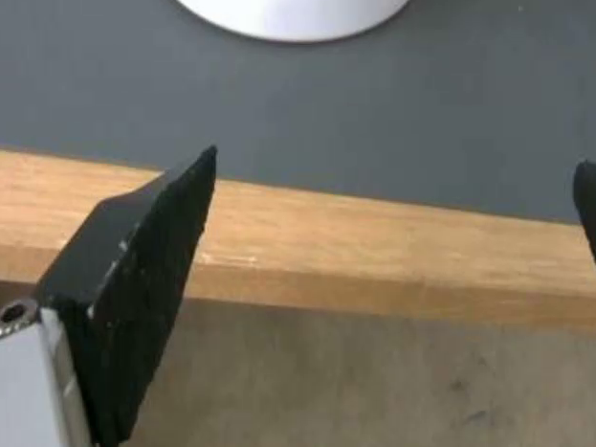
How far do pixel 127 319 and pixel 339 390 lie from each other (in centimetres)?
90.5

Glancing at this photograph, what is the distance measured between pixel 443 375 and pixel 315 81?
815mm

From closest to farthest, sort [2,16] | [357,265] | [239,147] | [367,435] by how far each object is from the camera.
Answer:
[357,265] → [239,147] → [2,16] → [367,435]

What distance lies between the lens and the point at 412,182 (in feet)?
0.744

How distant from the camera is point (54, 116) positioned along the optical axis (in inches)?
9.67

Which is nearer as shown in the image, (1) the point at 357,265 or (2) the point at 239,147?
(1) the point at 357,265

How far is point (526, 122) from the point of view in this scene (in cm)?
25.0

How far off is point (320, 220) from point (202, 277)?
0.055 m

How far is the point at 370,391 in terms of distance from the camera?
95.0 centimetres

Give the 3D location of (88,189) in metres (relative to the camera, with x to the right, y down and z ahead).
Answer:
(-0.094, -0.012, 0.223)

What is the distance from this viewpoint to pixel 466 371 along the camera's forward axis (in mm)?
965

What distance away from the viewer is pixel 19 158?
0.231 metres

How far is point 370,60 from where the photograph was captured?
276 millimetres

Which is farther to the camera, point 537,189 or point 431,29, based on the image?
point 431,29

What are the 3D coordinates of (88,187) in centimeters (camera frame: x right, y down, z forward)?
(-9.4, -1.3, 22.3)

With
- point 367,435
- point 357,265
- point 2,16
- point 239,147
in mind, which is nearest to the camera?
point 357,265

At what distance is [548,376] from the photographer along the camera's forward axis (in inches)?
37.62

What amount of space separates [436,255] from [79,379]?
0.157 m

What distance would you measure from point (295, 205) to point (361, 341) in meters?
0.828

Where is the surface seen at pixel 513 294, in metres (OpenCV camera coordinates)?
(0.096, 0.024, 0.199)

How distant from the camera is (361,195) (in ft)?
0.730

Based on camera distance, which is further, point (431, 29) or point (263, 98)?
point (431, 29)

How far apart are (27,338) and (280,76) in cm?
20.7
